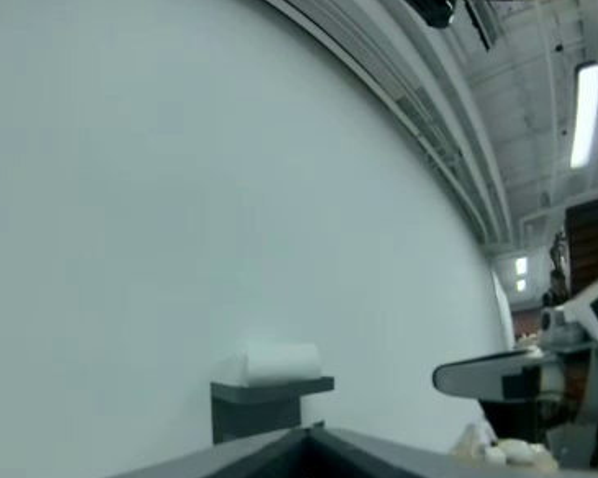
Q1. From the camera, how far is the roll near <279, 365>? Answer in a sentence.
A1. Along the camera's viewing axis, the roll near <279, 365> is 29.3 centimeters out.

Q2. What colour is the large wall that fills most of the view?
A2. The wall is a pale greyish white.

Q3. What's farther from the viewpoint: point <287, 375> or point <507, 264>? Answer in a sentence.
A3. Between point <287, 375> and point <507, 264>, the object deeper in the scene is point <507, 264>.

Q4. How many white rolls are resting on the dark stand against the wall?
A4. There is one white roll on the stand.

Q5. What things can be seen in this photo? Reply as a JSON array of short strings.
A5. ["large pale wall", "white roll", "dark stand", "ceiling lights", "ceiling pipes", "grey flat-armed equipment", "gripper jaws"]

Q6. How far from the camera would you say point <280, 251> is? Answer in a sentence.
A6. Point <280, 251> has a depth from the camera of 47.9 centimeters.

